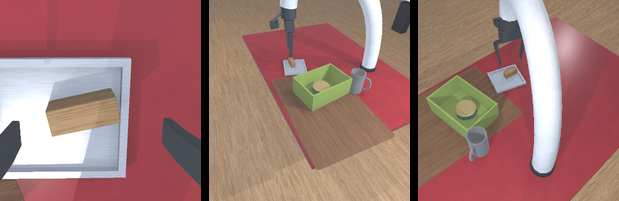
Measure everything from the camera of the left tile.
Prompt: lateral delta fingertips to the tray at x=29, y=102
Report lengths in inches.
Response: Left: 2.2 in.

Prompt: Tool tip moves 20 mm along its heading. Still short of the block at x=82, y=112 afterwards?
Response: Yep.

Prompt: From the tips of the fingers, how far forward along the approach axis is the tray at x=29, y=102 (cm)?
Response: 7.9 cm.

